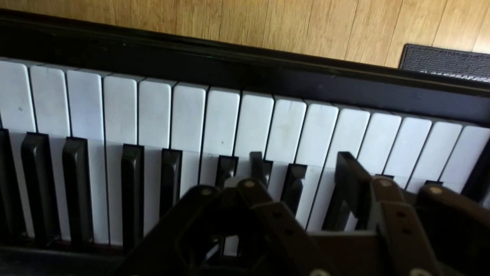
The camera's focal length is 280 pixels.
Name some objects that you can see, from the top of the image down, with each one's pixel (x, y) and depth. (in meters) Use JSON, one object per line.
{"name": "dark gray mat", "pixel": [474, 66], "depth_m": 0.894}
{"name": "black piano", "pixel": [123, 151], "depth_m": 0.202}

